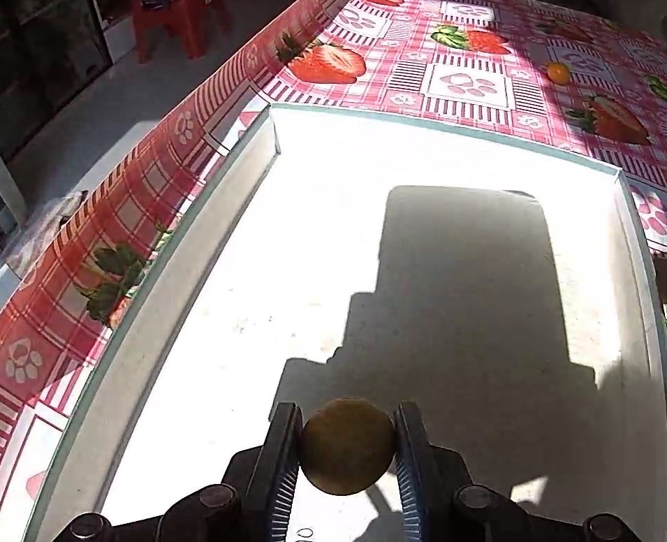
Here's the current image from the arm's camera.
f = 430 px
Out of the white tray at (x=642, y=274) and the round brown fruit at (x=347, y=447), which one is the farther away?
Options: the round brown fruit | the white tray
the white tray

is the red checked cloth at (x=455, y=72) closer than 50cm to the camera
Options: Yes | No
Yes

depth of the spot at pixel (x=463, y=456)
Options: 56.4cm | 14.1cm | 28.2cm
14.1cm

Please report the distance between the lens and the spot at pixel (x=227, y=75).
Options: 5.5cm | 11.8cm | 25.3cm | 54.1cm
25.3cm

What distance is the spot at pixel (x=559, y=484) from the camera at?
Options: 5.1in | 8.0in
5.1in

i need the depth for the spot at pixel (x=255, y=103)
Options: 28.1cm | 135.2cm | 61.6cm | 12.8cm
28.1cm

